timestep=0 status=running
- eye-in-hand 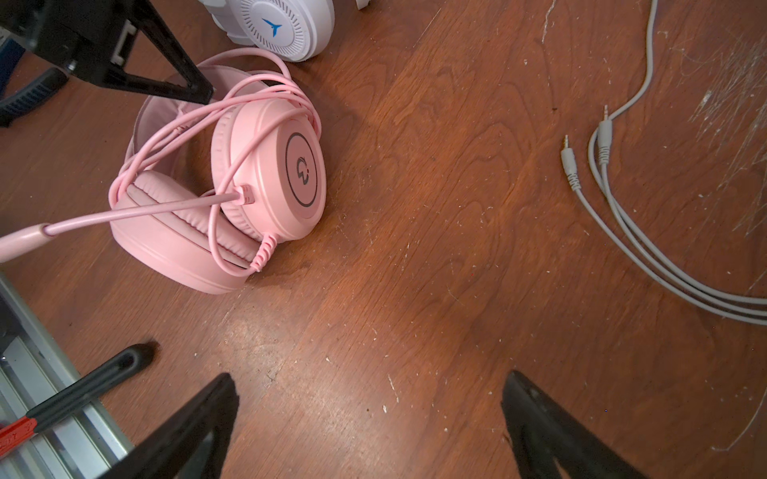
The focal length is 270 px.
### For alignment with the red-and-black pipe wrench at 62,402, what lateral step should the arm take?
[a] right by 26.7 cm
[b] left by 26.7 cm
[b]

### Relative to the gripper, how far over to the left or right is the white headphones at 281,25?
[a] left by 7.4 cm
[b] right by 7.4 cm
[a]

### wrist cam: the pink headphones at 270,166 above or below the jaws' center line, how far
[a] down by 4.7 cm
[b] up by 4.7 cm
[b]

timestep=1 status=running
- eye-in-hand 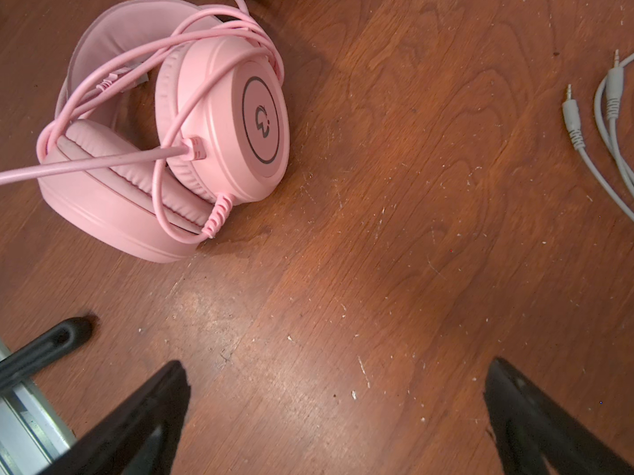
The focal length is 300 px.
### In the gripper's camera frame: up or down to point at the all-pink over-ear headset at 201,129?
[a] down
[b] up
[b]

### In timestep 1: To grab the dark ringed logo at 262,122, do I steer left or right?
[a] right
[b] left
[b]

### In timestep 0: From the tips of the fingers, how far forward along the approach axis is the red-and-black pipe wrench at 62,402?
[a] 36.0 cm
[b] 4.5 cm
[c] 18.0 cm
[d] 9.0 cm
[d]

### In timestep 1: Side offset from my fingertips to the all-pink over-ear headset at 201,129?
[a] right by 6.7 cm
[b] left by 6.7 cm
[b]

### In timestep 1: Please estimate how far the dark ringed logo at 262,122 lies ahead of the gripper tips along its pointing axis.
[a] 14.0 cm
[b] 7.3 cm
[a]

